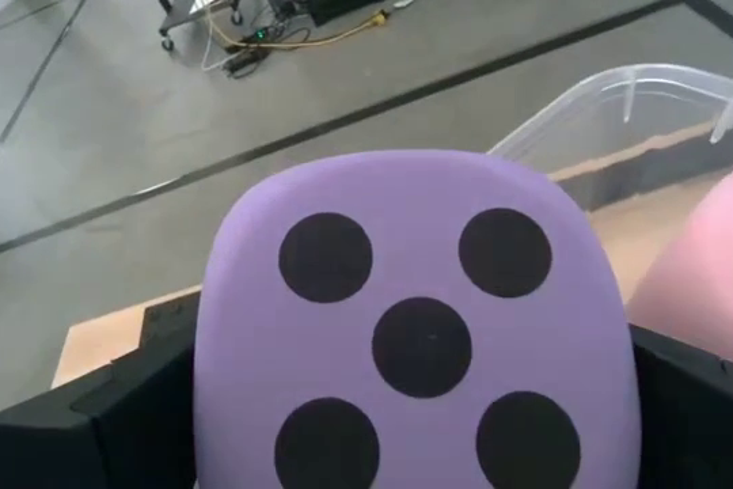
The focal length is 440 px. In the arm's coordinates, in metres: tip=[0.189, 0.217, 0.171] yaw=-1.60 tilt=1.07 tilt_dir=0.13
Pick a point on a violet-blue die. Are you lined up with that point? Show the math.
Violet-blue die: at (416, 326)
Spot straight below the gripper: (405, 325)
Error right in the image ~ 0.008 m
Error up in the image ~ -0.018 m
Image right, in the arm's axes = (cos(yaw), sin(yaw)) = (cos(-1.60), sin(-1.60)) = (-0.029, -1.000)
Image up, in the arm's axes = (-sin(yaw), cos(yaw)) = (1.000, -0.029)
Move = error right * image right + error up * image up = 0.008 * (-0.029, -1.000) + (-0.018) * (1.000, -0.029) = (-0.018, -0.007) m
Goal = tip + move = (0.189, 0.217) + (-0.018, -0.007) = (0.171, 0.210) m
Length of the move = sqrt((-0.018)**2 + (-0.007)**2) = 0.019 m
Lined up (within 0.02 m)? 0.019 < 0.02, so yes
